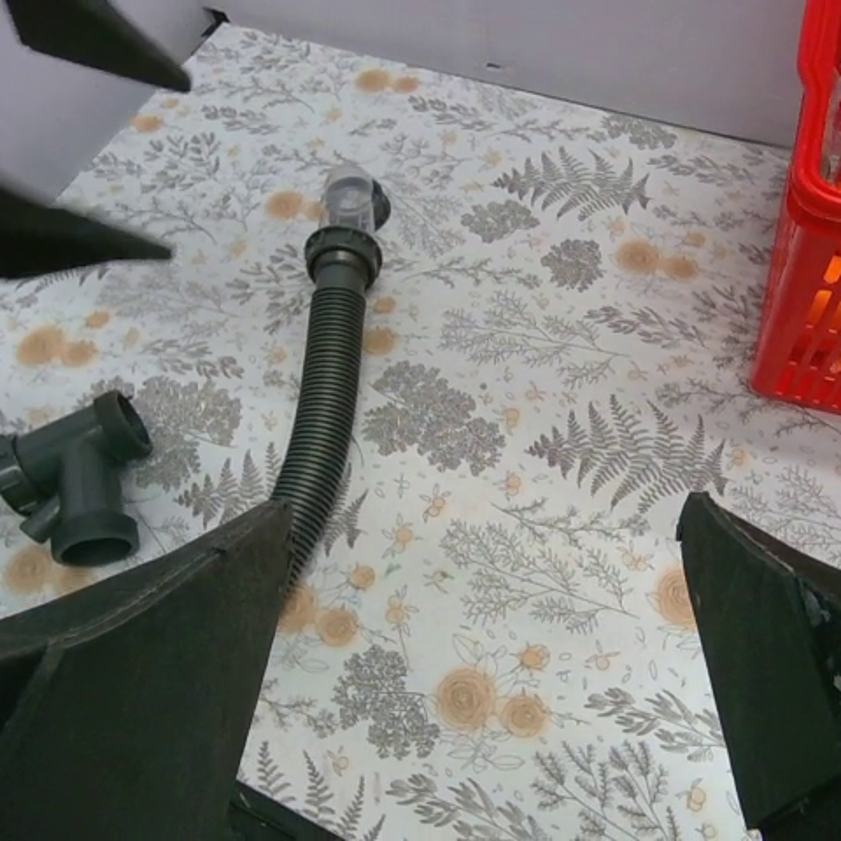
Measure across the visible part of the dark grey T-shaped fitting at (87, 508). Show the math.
True size ≈ 11.7 cm
Edge pixels: (55, 422), (108, 561)
Size in the image = √((108 − 55)² + (561 − 422)²) = 149 px
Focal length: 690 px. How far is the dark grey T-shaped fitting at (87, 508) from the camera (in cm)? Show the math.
Distance from the camera = focal length × true size / size in the image = 690 × 11.7 / 149 = 54.2 cm
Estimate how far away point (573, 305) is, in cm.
61.8
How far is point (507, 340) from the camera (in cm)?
60.5
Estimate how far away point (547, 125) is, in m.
0.73
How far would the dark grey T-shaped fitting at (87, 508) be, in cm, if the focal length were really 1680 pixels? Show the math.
Distance from the camera = focal length × true size / size in the image = 1680 × 11.7 / 149 = 131.9 cm
